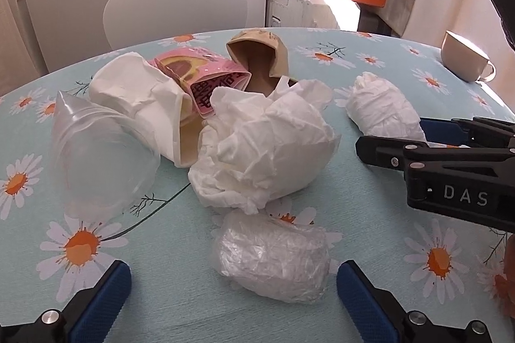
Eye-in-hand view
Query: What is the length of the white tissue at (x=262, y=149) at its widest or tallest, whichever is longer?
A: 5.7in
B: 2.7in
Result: B
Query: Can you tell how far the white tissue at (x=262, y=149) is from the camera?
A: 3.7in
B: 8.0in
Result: A
